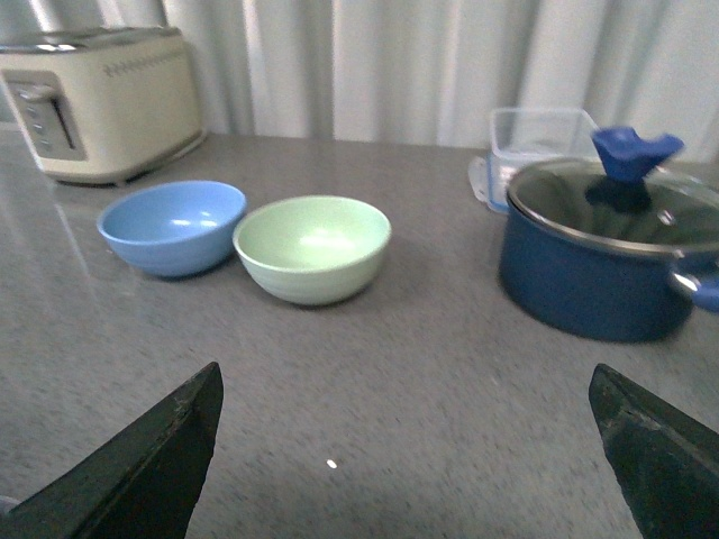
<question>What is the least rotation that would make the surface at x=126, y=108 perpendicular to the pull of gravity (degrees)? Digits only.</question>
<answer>88</answer>
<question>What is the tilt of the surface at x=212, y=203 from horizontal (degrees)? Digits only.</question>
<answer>67</answer>
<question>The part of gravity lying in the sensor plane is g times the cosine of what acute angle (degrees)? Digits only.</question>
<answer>33</answer>
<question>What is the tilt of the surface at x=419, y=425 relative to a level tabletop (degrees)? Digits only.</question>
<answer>0</answer>
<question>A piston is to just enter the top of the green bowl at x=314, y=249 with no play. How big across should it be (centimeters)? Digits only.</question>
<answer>12.2</answer>
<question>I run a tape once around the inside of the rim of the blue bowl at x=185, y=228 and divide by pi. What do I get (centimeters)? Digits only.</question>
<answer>12.6</answer>
